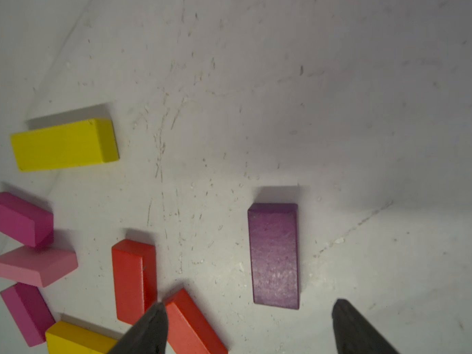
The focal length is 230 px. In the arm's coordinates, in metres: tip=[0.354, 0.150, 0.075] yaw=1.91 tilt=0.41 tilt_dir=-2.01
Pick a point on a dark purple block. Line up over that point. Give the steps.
Dark purple block: pixel (274, 255)
Spot straight below the gripper: (272, 260)
Offset right in the picture: about 0.001 m
Offset up in the picture: about 0.003 m
Picture right, in the arm's axes = (cos(yaw), sin(yaw)) = (cos(1.91), sin(1.91)) = (-0.333, 0.943)
Picture up, in the arm's axes = (-sin(yaw), cos(yaw)) = (-0.943, -0.333)
Move = offset right * picture right + offset up * picture up = 0.001 * (-0.333, 0.943) + 0.003 * (-0.943, -0.333) = (-0.003, 0.000) m
Target = tip + move = (0.354, 0.150) + (-0.003, 0.000) = (0.351, 0.150) m
Distance to move = sqrt((-0.003)^2 + 0.000^2) = 0.003 m
Lined up to begin with (within 0.02 m)? 0.003 < 0.02, so yes
